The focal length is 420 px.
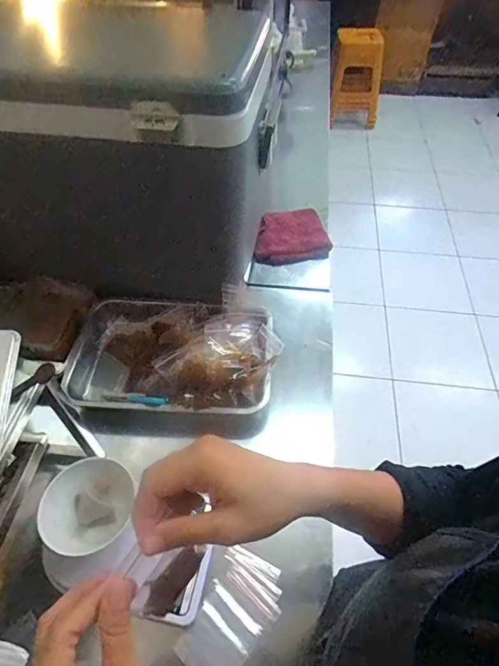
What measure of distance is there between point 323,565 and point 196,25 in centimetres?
82.4

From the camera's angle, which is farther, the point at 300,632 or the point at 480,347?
the point at 480,347

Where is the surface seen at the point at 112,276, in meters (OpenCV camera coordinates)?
(-0.235, -0.097, 0.727)

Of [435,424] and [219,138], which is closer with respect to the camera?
[219,138]

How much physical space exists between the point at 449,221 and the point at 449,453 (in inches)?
50.62

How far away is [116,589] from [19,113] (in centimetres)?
55.7

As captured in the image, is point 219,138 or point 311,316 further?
point 311,316

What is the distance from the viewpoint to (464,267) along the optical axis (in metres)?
2.159

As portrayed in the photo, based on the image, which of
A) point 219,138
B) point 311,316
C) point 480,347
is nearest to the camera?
point 219,138

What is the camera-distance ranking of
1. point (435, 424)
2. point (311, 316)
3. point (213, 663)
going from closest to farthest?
1. point (213, 663)
2. point (311, 316)
3. point (435, 424)

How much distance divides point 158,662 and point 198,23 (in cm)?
88.1

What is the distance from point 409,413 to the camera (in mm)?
1691

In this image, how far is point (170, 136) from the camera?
497mm

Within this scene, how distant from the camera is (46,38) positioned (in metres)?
0.775

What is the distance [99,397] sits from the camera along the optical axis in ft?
2.148

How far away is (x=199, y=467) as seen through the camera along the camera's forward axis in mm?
279

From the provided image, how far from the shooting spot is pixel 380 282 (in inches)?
91.66

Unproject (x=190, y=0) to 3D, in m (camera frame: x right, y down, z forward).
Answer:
(-0.098, -0.550, 0.699)

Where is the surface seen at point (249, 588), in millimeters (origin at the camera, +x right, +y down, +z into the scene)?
(0, 299, 494)

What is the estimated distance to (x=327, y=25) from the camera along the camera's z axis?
6.473 ft

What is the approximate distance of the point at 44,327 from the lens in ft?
2.252

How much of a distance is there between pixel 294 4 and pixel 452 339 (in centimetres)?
168.0

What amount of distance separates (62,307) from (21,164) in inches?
8.74
